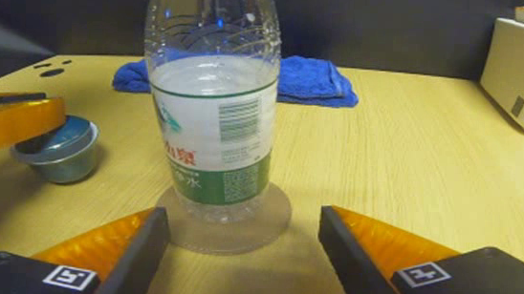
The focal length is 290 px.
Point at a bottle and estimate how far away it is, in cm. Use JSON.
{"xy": [212, 78], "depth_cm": 12.7}
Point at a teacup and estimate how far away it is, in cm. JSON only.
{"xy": [63, 150], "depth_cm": 19.6}
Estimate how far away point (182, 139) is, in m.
0.15
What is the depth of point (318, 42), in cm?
49.8
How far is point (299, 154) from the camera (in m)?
0.28
